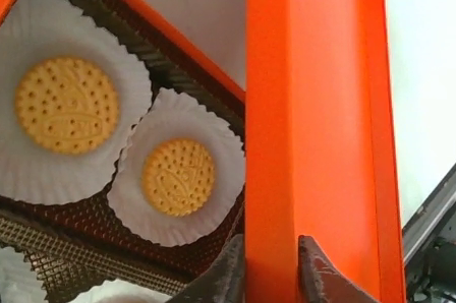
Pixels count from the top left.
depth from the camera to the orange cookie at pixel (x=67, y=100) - 0.209 metres
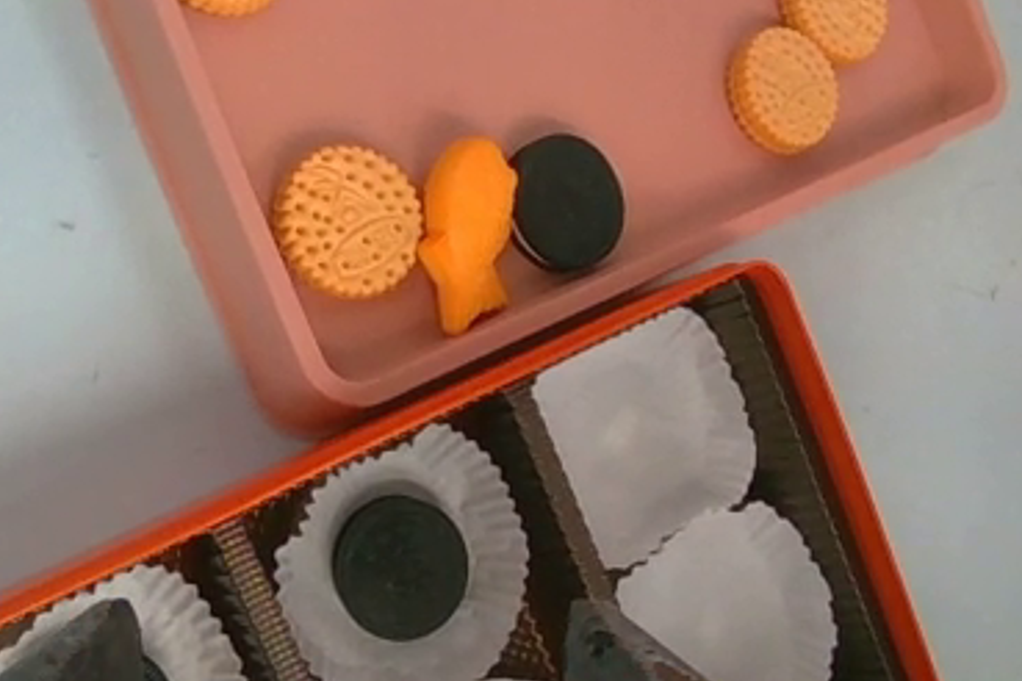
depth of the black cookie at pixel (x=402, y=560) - 0.386 metres
